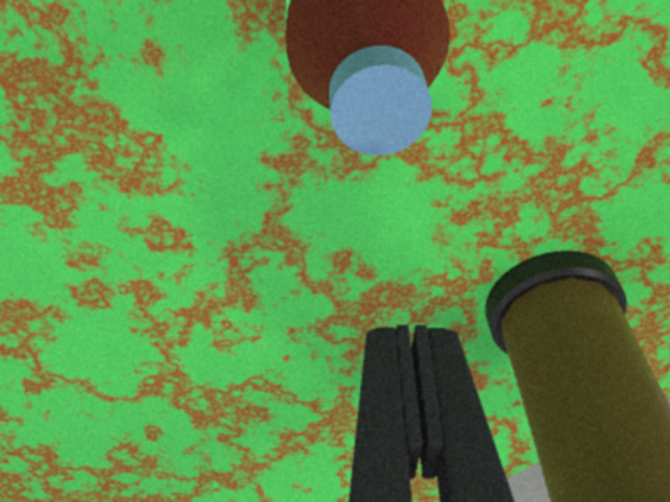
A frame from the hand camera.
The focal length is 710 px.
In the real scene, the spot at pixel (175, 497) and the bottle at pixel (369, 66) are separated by 52.5 cm, point to point.
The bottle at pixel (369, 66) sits 20.2 cm from the camera.
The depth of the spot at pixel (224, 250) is 44.8 cm.
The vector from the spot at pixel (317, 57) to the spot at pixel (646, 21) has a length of 22.0 cm.
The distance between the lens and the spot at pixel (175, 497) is 62.6 cm.
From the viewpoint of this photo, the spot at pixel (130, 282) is 46.2 cm away.
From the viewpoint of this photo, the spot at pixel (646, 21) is 36.5 cm away.
